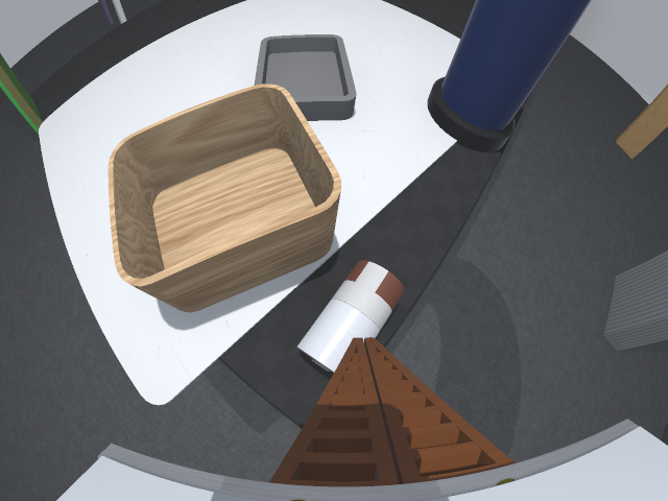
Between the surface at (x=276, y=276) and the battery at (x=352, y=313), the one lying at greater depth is the surface at (x=276, y=276).
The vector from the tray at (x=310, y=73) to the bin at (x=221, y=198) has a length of 16.0 centimetres.
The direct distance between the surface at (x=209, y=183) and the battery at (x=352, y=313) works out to 14.2 centimetres.
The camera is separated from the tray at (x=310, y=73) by 26.0 centimetres.
